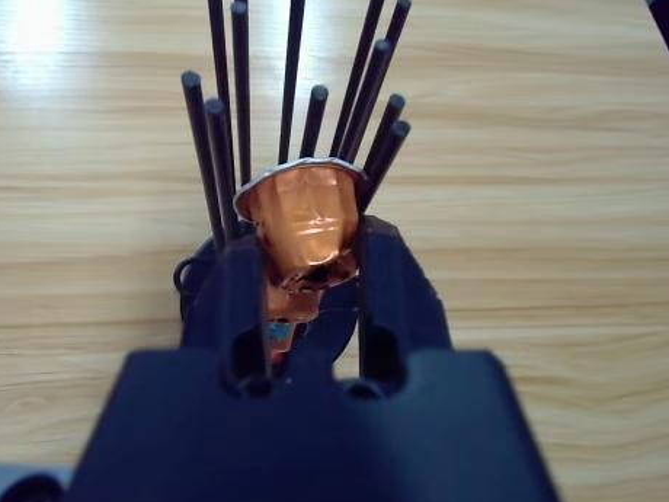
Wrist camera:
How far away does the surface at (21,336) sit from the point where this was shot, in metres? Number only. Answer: 0.240
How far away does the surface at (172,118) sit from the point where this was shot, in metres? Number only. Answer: 0.308
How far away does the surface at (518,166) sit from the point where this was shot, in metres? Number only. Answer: 0.347
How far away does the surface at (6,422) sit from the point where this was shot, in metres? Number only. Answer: 0.224
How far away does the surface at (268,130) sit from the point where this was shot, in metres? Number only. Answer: 0.318
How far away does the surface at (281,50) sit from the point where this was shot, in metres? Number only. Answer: 0.346
